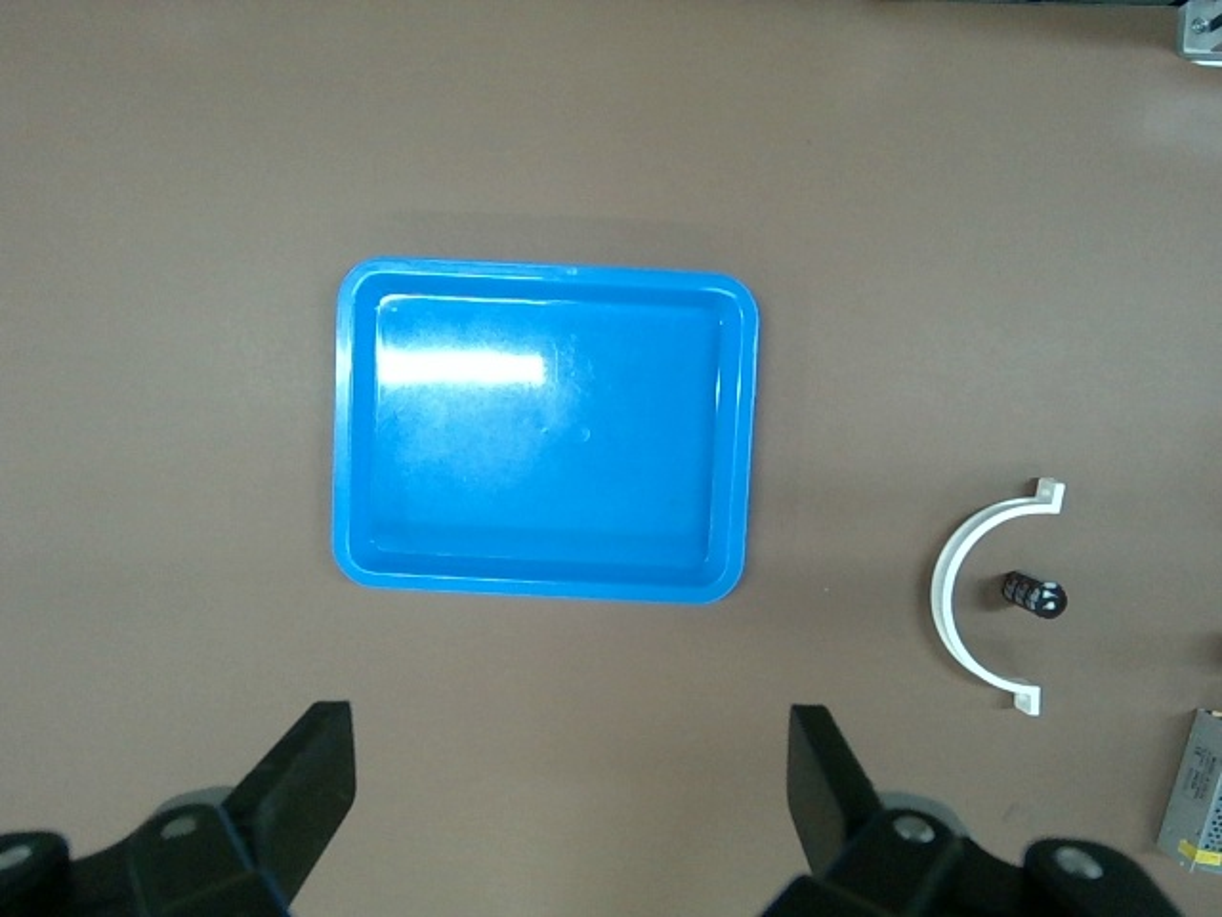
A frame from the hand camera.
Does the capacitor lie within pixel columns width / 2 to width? yes
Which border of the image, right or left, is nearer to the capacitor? right
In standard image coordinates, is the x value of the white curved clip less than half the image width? no
